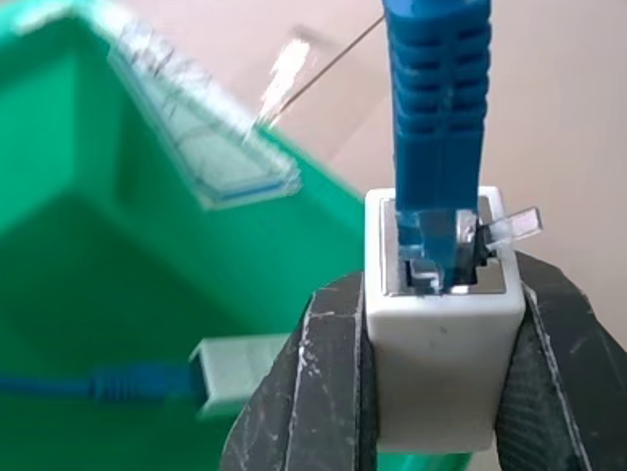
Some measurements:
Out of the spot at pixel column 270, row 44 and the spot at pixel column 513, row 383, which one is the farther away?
I think the spot at pixel column 270, row 44.

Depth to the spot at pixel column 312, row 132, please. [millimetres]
311 millimeters or so.

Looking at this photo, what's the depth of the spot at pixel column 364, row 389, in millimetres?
66 millimeters.

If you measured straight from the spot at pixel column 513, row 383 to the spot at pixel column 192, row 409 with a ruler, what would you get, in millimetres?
It's about 147 millimeters.

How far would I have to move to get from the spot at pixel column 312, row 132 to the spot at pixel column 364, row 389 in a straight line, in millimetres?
About 253 millimeters.

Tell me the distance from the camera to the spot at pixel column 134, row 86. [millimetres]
It's about 194 millimeters away.

